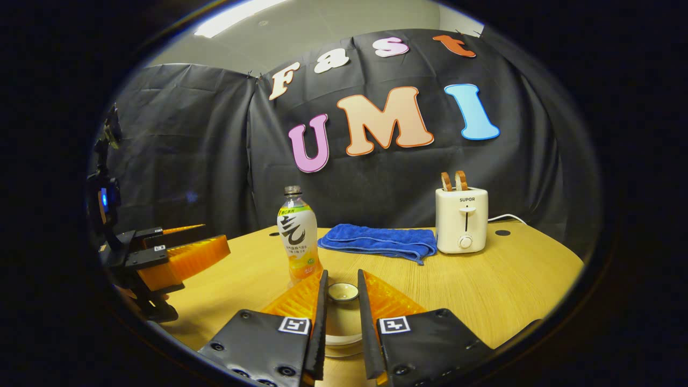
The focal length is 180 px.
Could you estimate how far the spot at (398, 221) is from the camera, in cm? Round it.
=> I'd say 70 centimetres.
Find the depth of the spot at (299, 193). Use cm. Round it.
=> Somewhere near 27 centimetres.
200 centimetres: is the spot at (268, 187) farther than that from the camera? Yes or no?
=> no
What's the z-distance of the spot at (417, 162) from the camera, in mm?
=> Estimated at 629 millimetres.
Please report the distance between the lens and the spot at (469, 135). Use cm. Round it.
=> The depth is 50 centimetres.
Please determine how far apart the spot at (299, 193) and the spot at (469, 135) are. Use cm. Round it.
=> Somewhere around 66 centimetres.
